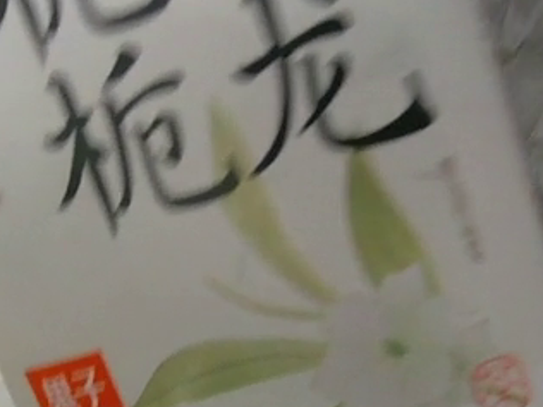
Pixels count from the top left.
Input: What's the distance between the white-green labelled bottle at 232,224 and the surface at 447,272? Report lengths in metres.
Output: roughly 0.020 meters
Input: Estimate, in the real 3D scene, the distance from the surface at 317,346 to the surface at 253,385. Report lengths in metres.
Output: Best guess: 0.008 meters.
Input: At what distance from the camera does the white-green labelled bottle at 232,224 appear? Report lengths in metres.
Output: Approximately 0.063 meters.
Input: How far is it from the surface at 260,134 over to the surface at 69,292? Report lengths in metres.
Output: 0.025 meters
Input: What depth would a depth sensor at the camera report for the surface at 268,232? Report lengths in metres.
Output: 0.062 meters, roughly.
Input: Along the viewing direction, how far away is the surface at 225,260? Report lengths in metres.
Output: Depth: 0.064 meters.
